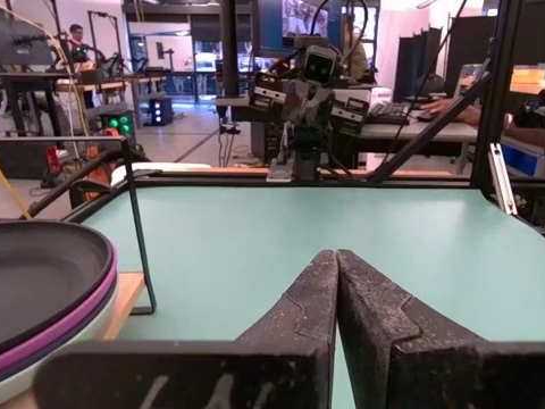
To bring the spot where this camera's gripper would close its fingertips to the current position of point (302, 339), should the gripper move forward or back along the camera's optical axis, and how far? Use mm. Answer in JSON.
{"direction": "back", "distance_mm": 49}

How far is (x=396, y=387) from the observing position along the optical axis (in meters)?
0.057

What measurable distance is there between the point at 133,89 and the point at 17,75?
1282 mm

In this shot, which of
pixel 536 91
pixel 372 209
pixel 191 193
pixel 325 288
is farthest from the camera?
pixel 536 91

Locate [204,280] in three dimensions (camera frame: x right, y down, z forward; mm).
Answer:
(-79, 90, 447)

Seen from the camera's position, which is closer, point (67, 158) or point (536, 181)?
point (536, 181)

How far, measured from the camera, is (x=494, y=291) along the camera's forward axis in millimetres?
399

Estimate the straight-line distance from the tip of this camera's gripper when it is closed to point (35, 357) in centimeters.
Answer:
20.0

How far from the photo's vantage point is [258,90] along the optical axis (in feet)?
1.918

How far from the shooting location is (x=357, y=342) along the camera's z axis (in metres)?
0.080

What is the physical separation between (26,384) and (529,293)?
46.6cm

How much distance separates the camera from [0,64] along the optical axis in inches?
126.34

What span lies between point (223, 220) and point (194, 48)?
14.082 feet

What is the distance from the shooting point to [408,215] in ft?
2.039

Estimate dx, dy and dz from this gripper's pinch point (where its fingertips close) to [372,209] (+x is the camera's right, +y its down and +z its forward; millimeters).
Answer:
(162, -11, 541)

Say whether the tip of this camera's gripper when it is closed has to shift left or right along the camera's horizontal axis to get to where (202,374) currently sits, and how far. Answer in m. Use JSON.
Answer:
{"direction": "left", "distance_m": 0.026}

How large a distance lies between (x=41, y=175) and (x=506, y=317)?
3683 millimetres

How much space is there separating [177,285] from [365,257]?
0.789 feet

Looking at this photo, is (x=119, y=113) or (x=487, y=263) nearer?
(x=487, y=263)

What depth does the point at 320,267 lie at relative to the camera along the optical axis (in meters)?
0.092

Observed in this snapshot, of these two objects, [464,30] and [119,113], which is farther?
[119,113]

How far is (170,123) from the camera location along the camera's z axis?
4.685 metres

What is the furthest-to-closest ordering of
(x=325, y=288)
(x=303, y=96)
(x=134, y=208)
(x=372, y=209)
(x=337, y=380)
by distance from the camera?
(x=372, y=209) → (x=303, y=96) → (x=134, y=208) → (x=337, y=380) → (x=325, y=288)

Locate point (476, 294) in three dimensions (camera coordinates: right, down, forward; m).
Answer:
(0.230, 0.102, 0.394)

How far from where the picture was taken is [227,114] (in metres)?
1.112

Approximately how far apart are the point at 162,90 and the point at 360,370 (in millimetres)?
4883

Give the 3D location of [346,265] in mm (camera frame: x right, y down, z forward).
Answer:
(19, 16, 94)
